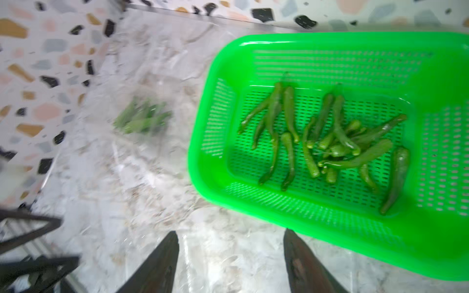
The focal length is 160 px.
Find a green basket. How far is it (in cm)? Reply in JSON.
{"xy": [399, 72], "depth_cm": 24.6}
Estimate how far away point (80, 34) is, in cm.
52.2
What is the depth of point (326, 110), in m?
0.293
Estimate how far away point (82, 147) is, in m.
0.484
